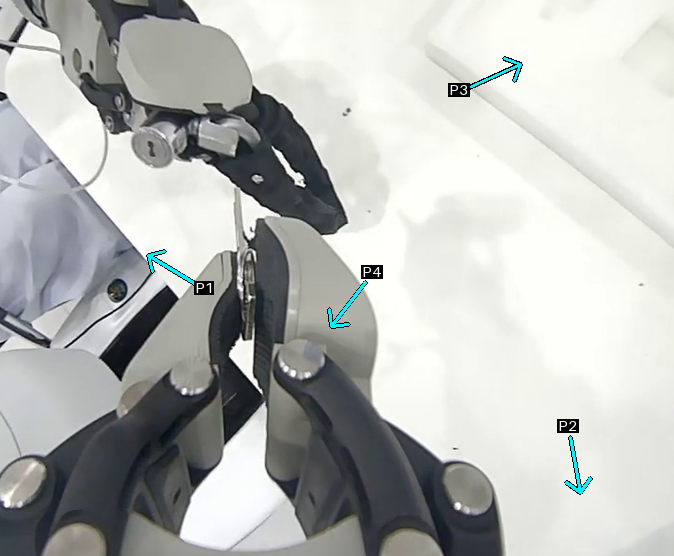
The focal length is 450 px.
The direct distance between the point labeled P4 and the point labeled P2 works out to 45.6 cm.
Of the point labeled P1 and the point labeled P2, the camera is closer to the point labeled P2.
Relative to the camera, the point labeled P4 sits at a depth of 10.0 cm.
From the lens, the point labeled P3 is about 39.3 cm away.
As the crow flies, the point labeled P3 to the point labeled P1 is 44.7 cm.
